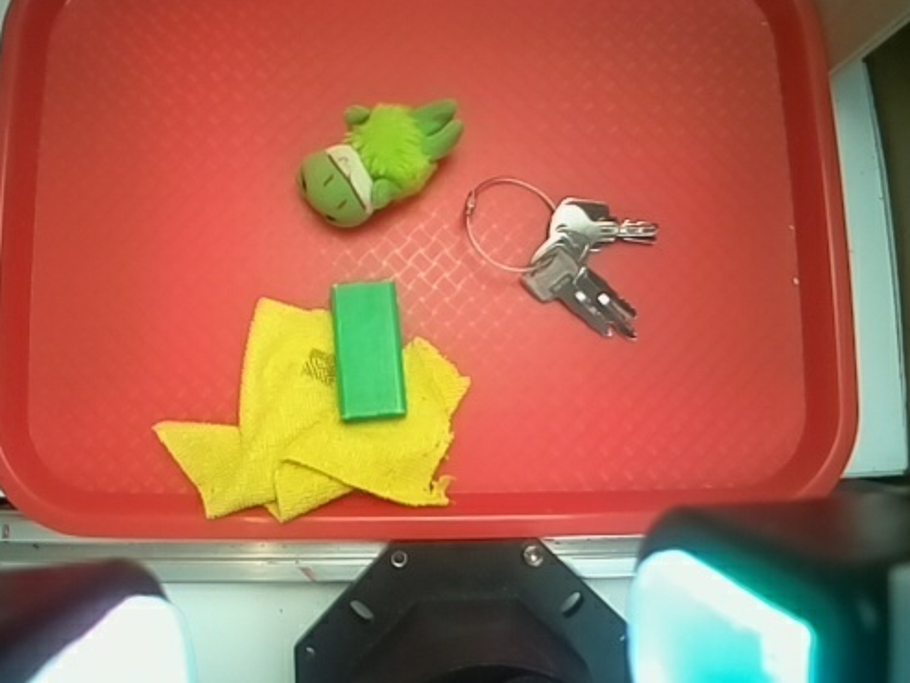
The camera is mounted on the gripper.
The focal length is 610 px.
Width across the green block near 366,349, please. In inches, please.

1.1 in

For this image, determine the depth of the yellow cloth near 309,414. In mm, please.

266 mm

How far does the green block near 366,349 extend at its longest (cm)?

5.9 cm

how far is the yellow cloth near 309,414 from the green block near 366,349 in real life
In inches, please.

1.5 in

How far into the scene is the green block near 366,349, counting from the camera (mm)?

261 mm

